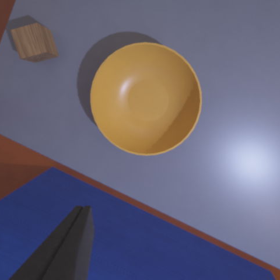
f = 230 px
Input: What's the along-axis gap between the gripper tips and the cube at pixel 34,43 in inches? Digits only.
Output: 12.5
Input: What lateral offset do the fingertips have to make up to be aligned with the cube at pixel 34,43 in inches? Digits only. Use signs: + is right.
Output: -6.8
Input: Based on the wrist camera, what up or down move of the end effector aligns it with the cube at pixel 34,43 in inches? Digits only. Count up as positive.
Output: +3.2
